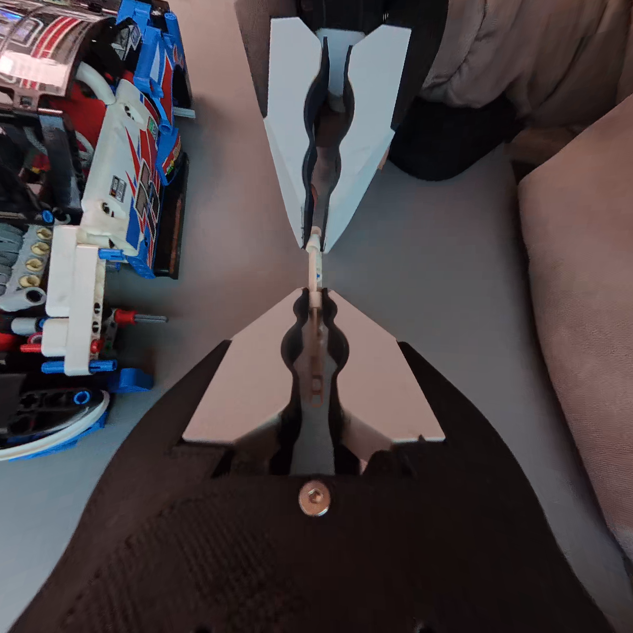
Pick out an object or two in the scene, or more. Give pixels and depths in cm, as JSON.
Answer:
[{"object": "grey table", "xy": [428, 274], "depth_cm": 20.4}]

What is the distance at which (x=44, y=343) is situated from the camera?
10.4cm

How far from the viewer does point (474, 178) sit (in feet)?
0.843

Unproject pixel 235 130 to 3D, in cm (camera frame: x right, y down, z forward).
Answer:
(-6.5, -14.9, 21.3)

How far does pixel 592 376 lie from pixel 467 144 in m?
0.212

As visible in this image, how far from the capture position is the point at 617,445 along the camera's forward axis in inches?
6.06

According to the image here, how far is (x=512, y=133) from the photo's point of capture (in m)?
0.289

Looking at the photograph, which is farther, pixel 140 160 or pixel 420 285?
pixel 420 285

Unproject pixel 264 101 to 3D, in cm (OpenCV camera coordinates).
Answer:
(-2.5, -10.3, 12.7)

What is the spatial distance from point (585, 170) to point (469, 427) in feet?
0.794

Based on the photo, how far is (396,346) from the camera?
0.094m

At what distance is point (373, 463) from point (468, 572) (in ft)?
0.072

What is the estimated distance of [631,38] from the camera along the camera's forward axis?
0.213m

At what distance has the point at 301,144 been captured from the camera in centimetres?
12.8

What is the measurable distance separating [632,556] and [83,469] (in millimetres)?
290

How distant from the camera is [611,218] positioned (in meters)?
0.174

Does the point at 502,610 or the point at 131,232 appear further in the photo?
the point at 131,232

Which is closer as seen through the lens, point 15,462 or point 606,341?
point 15,462
